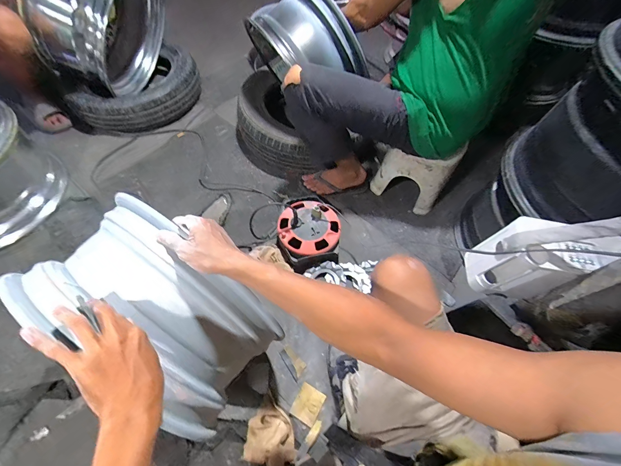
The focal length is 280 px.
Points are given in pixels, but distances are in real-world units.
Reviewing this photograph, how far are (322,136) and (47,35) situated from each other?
0.905m

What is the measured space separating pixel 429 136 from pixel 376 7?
1.100 feet

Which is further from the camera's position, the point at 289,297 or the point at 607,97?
the point at 607,97

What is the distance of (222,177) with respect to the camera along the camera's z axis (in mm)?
1048

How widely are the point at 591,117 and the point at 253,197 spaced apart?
0.876m

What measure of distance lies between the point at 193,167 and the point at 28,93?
24.55 inches

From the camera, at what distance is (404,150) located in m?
0.816

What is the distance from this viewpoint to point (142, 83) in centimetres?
119.5

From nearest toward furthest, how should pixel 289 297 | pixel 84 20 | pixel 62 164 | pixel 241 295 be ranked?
1. pixel 289 297
2. pixel 241 295
3. pixel 84 20
4. pixel 62 164

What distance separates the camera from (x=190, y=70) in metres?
1.127

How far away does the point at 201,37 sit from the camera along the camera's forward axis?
1256 millimetres

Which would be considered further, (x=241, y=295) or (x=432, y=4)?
(x=432, y=4)

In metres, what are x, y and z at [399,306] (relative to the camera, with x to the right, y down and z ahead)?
(0.147, 0.123, 0.466)

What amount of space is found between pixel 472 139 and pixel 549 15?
0.340 metres

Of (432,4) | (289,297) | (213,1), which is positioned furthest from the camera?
(213,1)

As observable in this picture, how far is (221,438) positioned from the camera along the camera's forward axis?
0.667 m

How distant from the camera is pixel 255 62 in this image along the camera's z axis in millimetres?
1303

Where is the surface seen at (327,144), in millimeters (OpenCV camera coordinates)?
(47, -249, 793)

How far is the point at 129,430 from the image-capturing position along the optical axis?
0.935ft

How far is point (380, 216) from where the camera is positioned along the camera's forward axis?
1.005 meters

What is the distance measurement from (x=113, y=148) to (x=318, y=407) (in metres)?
1.138

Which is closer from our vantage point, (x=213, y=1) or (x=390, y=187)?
(x=390, y=187)

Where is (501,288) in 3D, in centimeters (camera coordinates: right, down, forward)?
(38.2, 11.1, 56.3)
